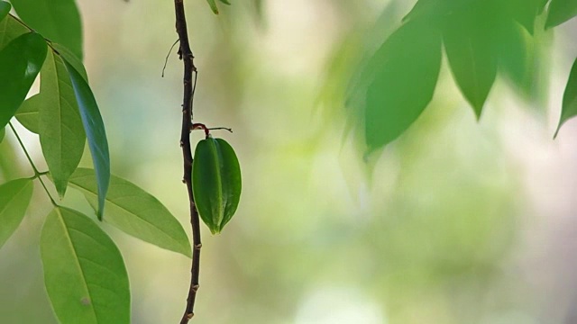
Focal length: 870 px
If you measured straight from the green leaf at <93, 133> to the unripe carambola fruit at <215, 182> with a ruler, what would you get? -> 80 millimeters.
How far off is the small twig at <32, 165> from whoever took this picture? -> 446 millimeters.
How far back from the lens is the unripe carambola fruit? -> 419 millimeters.
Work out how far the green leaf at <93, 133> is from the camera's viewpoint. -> 356 millimeters.
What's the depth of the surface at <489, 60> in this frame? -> 372 millimeters.
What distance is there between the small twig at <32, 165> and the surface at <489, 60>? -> 232 millimeters.
